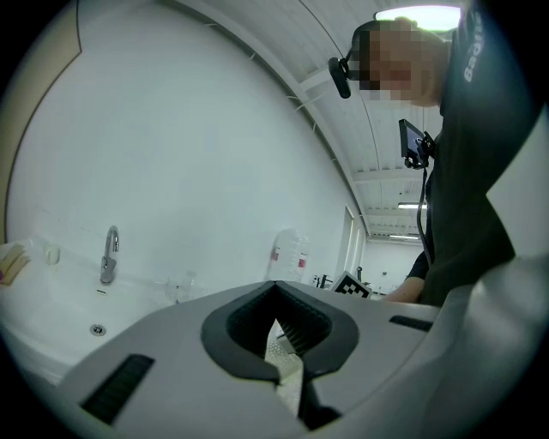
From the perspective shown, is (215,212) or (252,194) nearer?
(215,212)

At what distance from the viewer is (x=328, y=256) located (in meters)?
1.895

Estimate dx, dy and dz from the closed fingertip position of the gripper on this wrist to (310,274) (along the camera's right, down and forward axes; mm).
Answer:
(430, 621, 1371)

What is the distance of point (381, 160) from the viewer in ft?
5.734

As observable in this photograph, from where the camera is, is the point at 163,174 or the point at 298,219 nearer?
the point at 163,174

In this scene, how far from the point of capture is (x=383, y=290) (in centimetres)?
329.9

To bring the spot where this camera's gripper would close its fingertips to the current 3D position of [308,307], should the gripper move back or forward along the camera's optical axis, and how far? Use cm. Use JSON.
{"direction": "back", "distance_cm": 4.2}

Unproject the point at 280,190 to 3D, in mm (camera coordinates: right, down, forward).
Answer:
(50, -247, 1085)

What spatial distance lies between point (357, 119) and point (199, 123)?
1.875 metres

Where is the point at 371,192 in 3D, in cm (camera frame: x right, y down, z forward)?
(229.6, -64.2, 259.4)

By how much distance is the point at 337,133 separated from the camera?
163.3 cm

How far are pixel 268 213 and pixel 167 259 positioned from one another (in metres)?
0.730

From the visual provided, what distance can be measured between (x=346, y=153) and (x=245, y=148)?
6.317 ft

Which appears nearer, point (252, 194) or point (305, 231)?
point (252, 194)

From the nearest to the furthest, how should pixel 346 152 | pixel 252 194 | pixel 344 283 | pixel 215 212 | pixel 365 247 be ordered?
pixel 344 283
pixel 215 212
pixel 252 194
pixel 346 152
pixel 365 247

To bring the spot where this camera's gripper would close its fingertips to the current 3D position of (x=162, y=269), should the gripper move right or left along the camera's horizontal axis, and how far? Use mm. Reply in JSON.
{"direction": "left", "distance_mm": 566}

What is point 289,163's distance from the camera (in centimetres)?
117.3

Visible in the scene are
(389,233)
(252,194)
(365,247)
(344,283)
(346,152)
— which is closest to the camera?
(344,283)

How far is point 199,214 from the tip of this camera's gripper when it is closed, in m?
0.686

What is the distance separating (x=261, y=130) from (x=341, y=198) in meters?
1.988

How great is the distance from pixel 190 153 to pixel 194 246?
51.2 cm

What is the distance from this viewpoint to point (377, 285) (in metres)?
3.437

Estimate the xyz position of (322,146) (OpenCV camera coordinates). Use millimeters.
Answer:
(734, -1110, 1730)

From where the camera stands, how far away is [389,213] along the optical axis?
2.908 m

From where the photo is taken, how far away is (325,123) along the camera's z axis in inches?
54.76

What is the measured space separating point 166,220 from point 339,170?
2.628 metres

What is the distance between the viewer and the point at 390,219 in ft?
10.165
